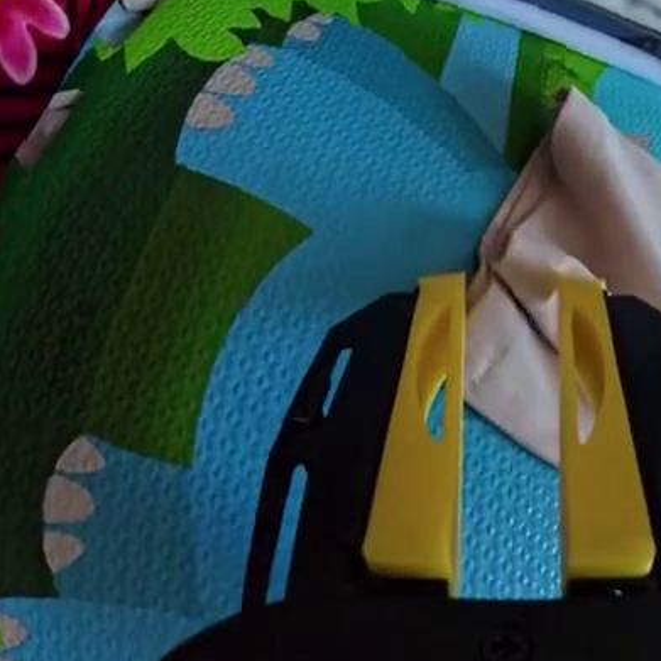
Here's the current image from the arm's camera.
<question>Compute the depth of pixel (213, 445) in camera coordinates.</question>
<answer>about 0.208m</answer>
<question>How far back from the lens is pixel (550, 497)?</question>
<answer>about 0.212m</answer>
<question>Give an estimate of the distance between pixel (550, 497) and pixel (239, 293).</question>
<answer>about 0.178m</answer>
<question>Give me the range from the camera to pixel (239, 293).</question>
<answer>about 0.228m</answer>
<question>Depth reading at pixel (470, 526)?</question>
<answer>about 0.207m</answer>
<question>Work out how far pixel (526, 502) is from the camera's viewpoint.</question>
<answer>about 0.211m</answer>
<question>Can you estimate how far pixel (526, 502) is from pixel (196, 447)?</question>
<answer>about 0.152m</answer>
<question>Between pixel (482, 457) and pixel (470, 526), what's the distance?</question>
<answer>about 0.033m</answer>
